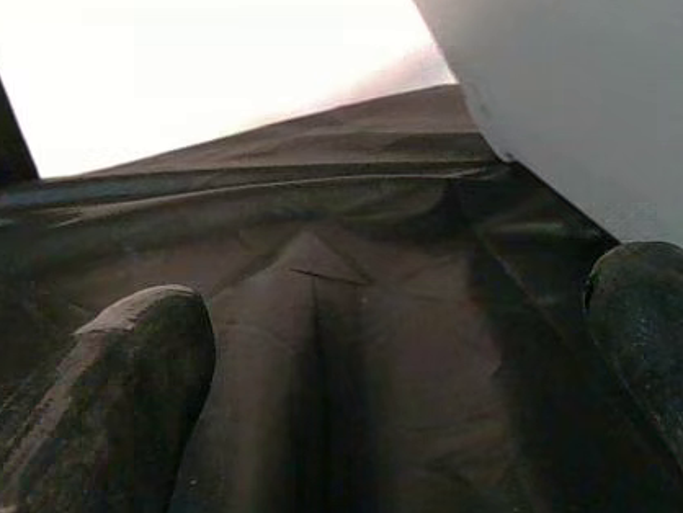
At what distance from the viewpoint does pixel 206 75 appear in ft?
2.242

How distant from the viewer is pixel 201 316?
4.01 inches

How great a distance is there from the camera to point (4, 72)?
65.5 cm

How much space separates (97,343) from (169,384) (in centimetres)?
1.1

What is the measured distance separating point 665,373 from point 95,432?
0.069 m

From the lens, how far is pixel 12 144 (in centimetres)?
68.3

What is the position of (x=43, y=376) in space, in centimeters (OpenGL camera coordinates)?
(-3.2, -1.3, -7.3)

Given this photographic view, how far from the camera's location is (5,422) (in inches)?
2.62

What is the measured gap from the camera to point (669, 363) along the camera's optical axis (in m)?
0.085

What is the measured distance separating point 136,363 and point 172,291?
0.076 ft

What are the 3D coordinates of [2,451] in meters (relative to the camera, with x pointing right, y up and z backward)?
(-0.031, -0.018, -0.063)

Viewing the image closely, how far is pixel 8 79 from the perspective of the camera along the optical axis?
658 millimetres

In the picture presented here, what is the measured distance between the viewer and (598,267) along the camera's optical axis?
101 millimetres

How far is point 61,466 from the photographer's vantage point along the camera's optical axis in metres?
0.063

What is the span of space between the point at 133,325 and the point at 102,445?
0.059 ft

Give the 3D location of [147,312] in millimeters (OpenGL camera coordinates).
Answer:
(-25, -7, -87)
